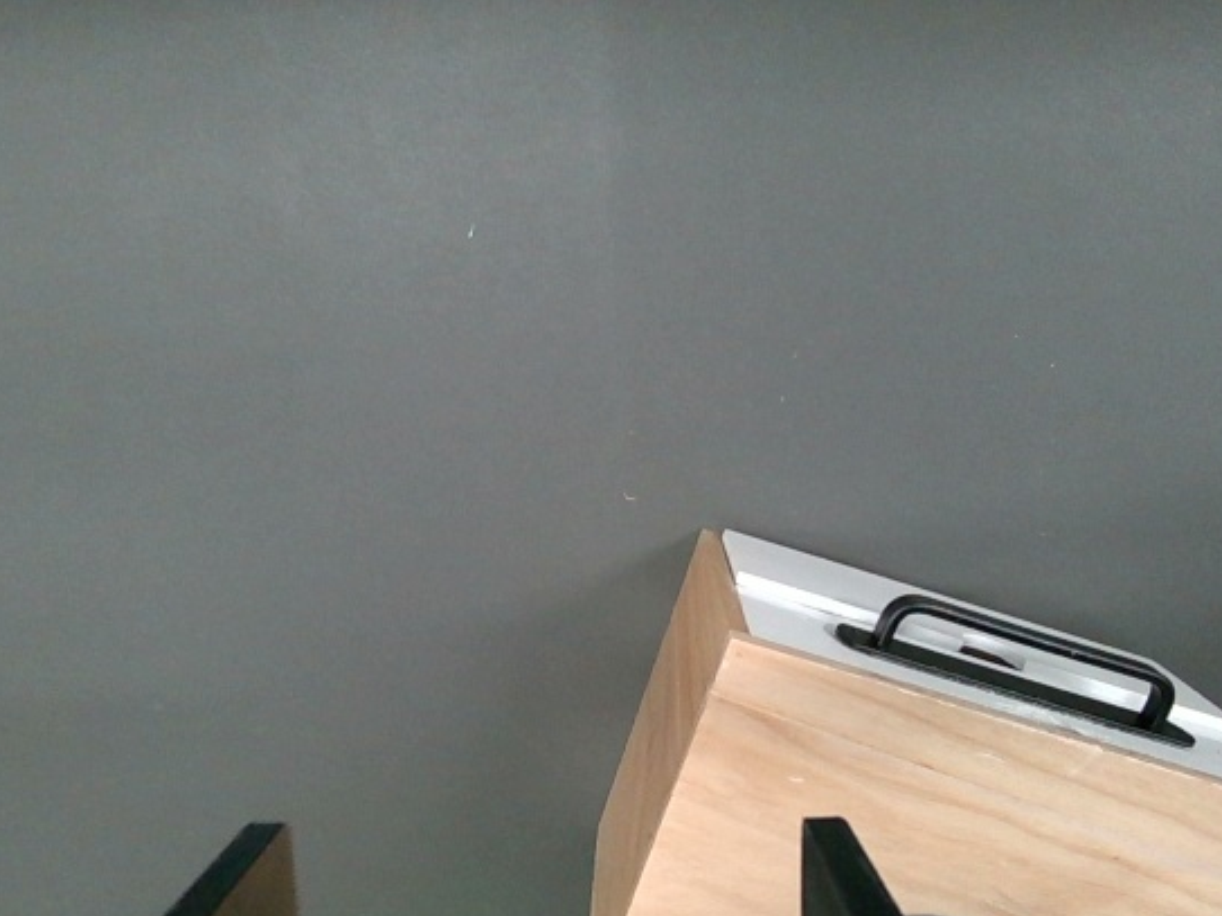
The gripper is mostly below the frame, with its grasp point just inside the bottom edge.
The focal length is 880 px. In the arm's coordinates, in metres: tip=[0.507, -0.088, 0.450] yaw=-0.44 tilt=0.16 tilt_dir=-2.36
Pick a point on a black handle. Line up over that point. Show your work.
Black handle: at (1151, 719)
Spot straight below the gripper: (626, 479)
Gap right in the picture ≈ 0.290 m
Gap up in the picture ≈ -0.110 m
Picture right, in the arm's axes = (cos(yaw), sin(yaw)) = (cos(-0.44), sin(-0.44)) = (0.905, -0.426)
Picture up, in the arm's axes = (-sin(yaw), cos(yaw)) = (0.426, 0.905)
Move = gap right × picture right + gap up × picture up = 0.290 × (0.905, -0.426) + (-0.110) × (0.426, 0.905) = (0.216, -0.223) m
Goal = tip + move = (0.507, -0.088) + (0.216, -0.223) = (0.723, -0.311) m
Distance to move = √(0.216² + (-0.223)²) = 0.310 m
Lined up already (within 0.02 m)? 0.310 ≥ 0.02, so no
